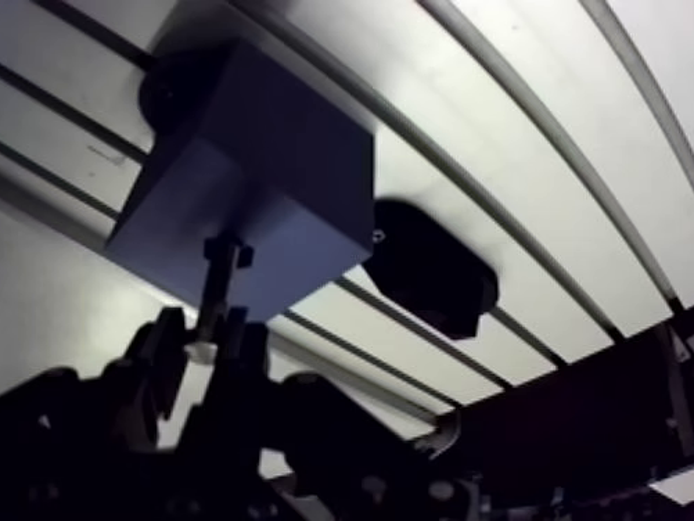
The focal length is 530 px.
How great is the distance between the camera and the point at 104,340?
363mm

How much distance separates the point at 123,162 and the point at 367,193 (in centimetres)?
13.1

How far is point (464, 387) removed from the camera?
0.407m

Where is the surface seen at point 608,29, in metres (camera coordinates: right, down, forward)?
(0.112, -0.097, 0.189)

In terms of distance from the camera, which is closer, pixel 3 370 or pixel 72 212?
pixel 72 212

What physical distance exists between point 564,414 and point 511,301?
7.721ft

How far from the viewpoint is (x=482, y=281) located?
28.9 centimetres

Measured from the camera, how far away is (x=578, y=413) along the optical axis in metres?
2.329

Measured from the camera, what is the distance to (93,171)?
0.253 metres

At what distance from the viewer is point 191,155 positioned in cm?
15.7

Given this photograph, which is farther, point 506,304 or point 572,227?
point 506,304

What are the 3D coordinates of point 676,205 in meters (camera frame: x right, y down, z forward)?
(0.181, -0.031, 0.249)

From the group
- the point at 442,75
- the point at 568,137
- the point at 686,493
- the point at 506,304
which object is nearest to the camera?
the point at 442,75

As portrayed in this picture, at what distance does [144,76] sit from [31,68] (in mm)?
63

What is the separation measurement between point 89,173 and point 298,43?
0.133 metres

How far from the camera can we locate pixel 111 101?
8.70 inches

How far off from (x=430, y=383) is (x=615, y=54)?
11.12 inches

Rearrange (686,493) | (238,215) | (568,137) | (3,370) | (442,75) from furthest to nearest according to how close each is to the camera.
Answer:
(686,493) > (3,370) > (568,137) > (442,75) > (238,215)

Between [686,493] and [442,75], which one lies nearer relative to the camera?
[442,75]

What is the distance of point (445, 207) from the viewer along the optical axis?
26.5 centimetres

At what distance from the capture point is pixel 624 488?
3.078 metres

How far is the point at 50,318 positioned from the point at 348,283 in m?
0.221

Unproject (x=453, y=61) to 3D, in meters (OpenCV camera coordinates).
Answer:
(0.044, -0.080, 0.202)
